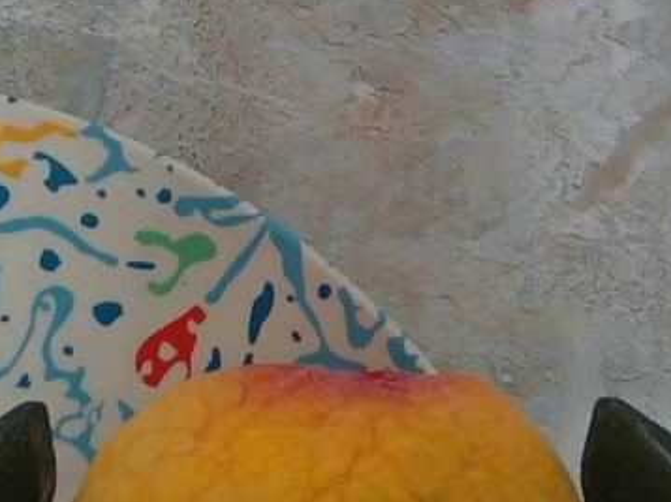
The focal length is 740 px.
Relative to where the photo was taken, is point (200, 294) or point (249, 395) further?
point (200, 294)

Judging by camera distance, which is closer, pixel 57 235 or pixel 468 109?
pixel 57 235

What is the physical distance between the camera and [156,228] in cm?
11.5

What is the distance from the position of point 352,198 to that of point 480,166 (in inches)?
0.96

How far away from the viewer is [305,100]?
0.426ft

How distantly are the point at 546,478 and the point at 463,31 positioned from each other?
0.086 m

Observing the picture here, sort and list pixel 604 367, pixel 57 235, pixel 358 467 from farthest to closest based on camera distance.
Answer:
pixel 604 367
pixel 57 235
pixel 358 467

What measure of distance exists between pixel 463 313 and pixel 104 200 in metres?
0.064

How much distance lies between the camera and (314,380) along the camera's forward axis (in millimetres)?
83

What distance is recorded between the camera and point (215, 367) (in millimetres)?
117

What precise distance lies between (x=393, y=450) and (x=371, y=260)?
0.189ft

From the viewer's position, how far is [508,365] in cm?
13.2

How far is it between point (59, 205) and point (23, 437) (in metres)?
0.040

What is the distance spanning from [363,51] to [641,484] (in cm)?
8.4

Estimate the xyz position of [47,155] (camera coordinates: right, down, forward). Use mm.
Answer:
(-45, -15, 112)

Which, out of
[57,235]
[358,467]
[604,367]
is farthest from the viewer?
[604,367]

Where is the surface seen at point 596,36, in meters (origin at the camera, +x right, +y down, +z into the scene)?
(0.050, -0.041, 0.140)

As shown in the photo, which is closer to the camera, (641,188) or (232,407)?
(232,407)

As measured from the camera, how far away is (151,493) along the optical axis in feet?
0.245

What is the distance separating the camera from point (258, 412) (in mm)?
79

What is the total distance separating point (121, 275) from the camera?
11.5cm

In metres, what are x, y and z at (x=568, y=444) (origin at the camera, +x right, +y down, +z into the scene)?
(0.040, 0.033, 0.132)

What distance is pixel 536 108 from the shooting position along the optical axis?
0.136 metres
